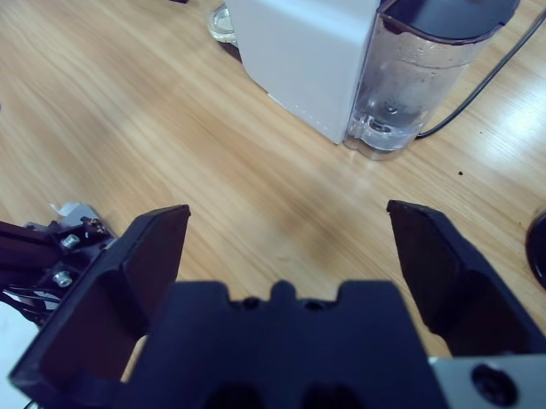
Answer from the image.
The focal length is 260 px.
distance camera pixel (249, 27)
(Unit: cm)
Roughly 29.1 centimeters.
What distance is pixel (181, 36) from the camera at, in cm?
The depth is 42.2 centimeters.
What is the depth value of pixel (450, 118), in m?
The camera is 0.326 meters from pixel (450, 118).
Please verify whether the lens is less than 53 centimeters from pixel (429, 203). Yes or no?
Yes.
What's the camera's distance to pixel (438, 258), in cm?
Maybe 8.0 centimeters.
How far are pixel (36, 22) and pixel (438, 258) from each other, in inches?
Somewhere around 27.8 inches.
